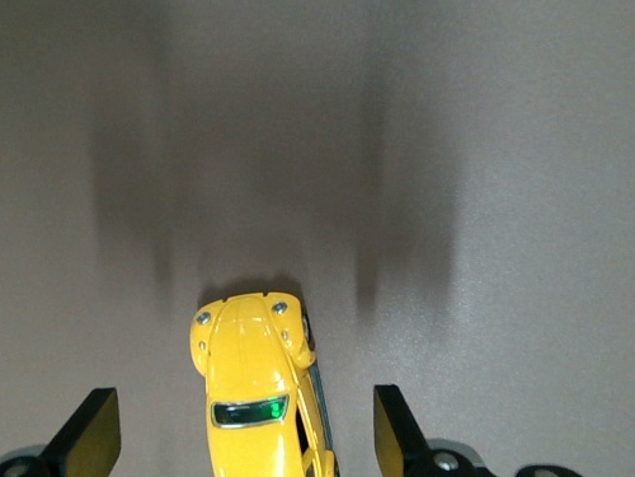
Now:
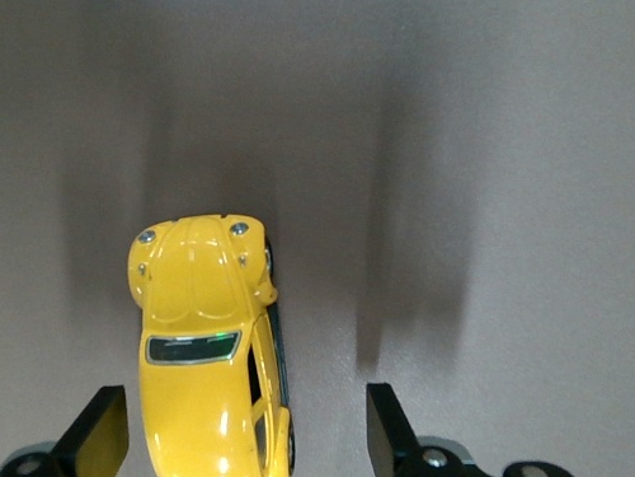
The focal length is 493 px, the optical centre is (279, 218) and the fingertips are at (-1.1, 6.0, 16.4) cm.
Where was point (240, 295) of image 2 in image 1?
[285, 366]
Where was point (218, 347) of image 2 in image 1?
[270, 410]
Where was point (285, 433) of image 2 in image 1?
[331, 473]
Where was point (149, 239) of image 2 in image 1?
[205, 320]
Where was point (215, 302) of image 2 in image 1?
[265, 372]
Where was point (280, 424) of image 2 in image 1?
[326, 466]
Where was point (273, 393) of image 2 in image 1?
[319, 442]
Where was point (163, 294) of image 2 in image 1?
[221, 367]
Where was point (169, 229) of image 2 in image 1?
[221, 310]
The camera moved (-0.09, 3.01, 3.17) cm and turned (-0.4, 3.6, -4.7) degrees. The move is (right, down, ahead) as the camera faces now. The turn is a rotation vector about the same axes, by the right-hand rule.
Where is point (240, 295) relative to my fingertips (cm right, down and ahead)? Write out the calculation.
Match in image 1: (285, 366)
Lens distortion: small
Without the rotation = (285, 366) rotated by (0.4, -3.6, 4.7) degrees = (242, 361)
Disparity in y = 361 - 295 = 66 px
Pixels from centre = 361 - 218 = 143 px
Depth = (focal length * move down - pixels from centre * move ahead) / disparity = (493 * 3.01 - 143 * 3.17) / 66 = (1483.93 - 453.31) / 66 = 1030.62 / 66 = 15.6 cm
Right of the camera = (x - centre x) * depth / focal length = (240 - 279) * 15.6 / 493 = -1.2 cm
Down from the camera = (y - centre y) * depth / focal length = (295 - 218) * 15.6 / 493 = 2.4 cm
From the fingertips = (right, down, depth) - fingertips = (-1.2, 2.4, 15.6) - (-1.1, 6.0, 16.4) = (-0.1, -3.6, -0.8) cm
Between the fingers? no
